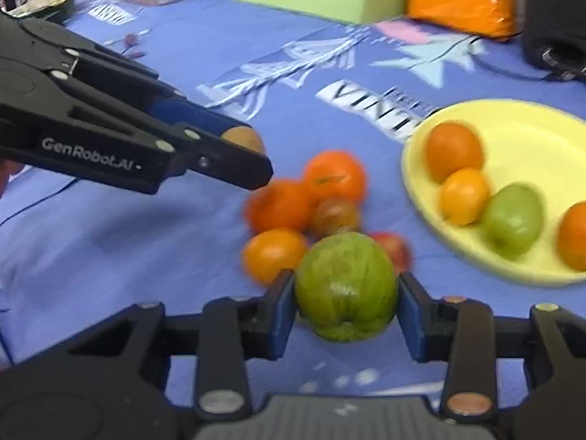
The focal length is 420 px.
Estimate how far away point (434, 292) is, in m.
0.217
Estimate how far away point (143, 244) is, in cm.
23.8
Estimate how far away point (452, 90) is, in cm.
39.3
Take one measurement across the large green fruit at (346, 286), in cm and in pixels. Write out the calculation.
Real size ≈ 3.4 cm
Edge pixels: (345, 231), (348, 341)
Size in pixels = sqrt((348 - 345)^2 + (341 - 231)^2) = 110 px
